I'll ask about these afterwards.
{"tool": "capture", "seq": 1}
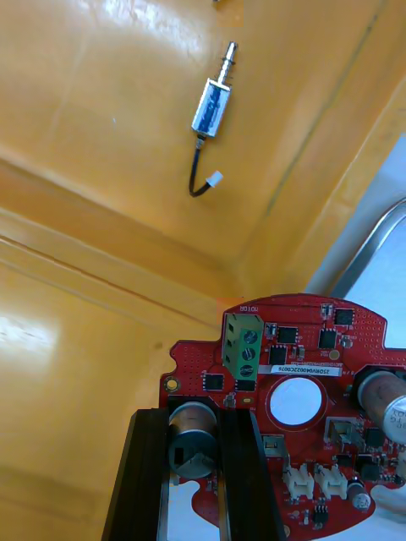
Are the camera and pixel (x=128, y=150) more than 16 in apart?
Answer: No.
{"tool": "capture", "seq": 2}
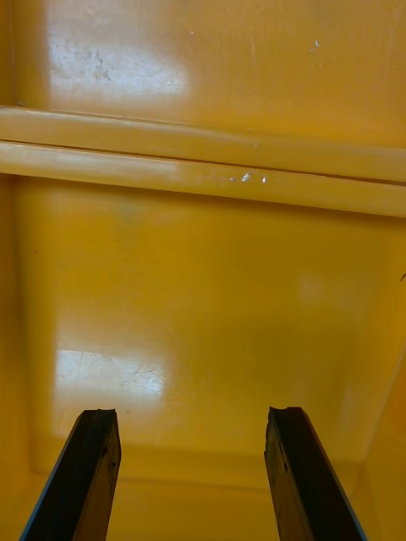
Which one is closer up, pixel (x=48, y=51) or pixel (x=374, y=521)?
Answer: Pixel (x=48, y=51).
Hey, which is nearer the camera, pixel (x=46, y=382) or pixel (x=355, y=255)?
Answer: Pixel (x=355, y=255).
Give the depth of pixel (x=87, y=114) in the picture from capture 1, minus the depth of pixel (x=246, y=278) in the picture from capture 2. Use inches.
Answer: -1.4 in.
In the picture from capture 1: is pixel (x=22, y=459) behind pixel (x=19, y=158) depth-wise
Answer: Yes.
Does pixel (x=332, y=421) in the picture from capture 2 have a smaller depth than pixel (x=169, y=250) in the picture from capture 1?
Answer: No.
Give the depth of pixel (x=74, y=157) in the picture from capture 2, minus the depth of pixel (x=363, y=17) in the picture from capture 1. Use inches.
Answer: -1.5 in.
